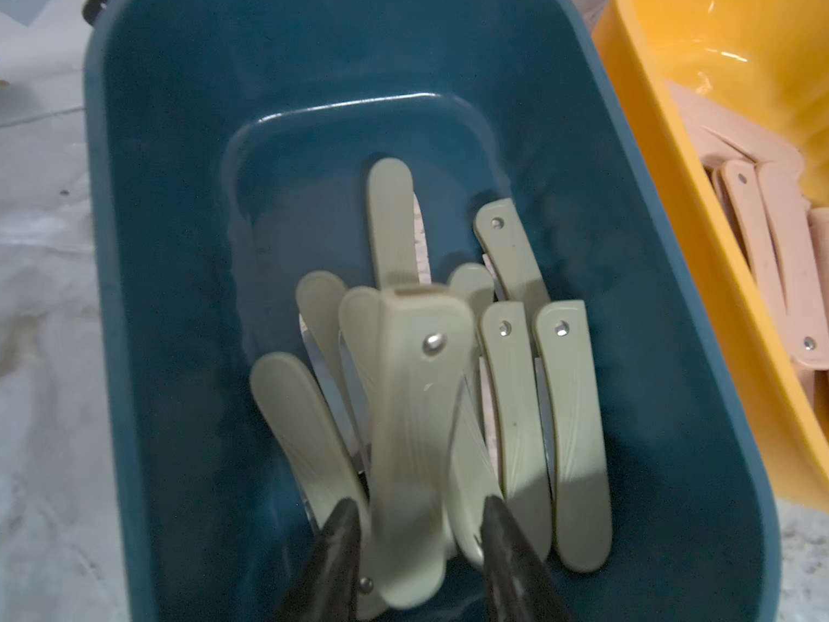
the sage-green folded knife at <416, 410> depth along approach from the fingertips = 1.9 cm
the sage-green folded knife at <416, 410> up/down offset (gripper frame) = 1.6 cm up
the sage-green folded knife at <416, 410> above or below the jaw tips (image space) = above
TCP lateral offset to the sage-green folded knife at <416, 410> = 0.2 cm left
